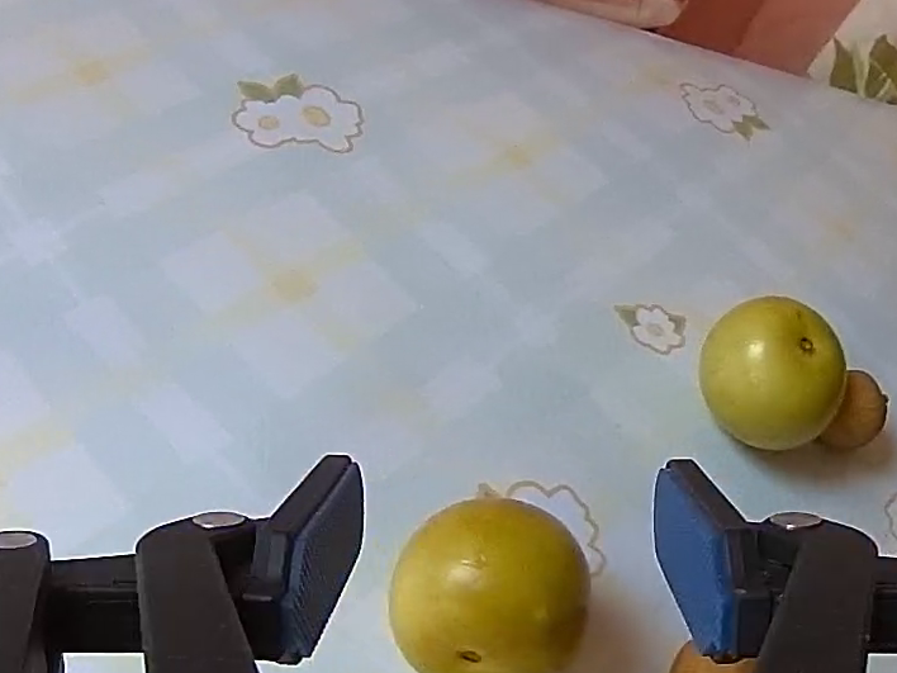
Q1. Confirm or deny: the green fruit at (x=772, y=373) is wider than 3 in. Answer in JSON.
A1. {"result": false}

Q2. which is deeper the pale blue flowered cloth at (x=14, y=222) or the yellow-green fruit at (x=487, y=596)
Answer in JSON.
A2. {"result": "pale blue flowered cloth"}

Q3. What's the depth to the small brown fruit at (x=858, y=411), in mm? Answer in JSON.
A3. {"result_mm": 294}

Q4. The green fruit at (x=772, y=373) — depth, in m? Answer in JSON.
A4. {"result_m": 0.273}

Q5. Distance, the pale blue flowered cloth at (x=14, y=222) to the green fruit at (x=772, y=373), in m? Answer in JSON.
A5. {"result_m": 0.226}

